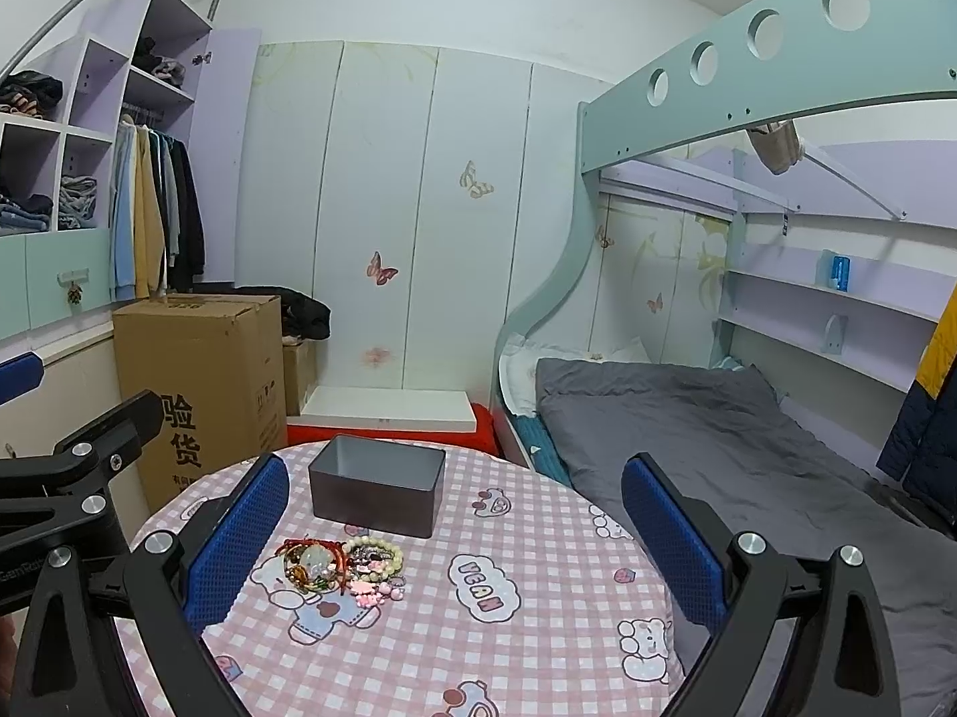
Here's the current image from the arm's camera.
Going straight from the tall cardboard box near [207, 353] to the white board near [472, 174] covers 1.150 m.
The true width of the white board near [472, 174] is 0.379 m.
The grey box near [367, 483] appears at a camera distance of 0.407 m.
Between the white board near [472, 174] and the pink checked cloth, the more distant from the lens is the white board.
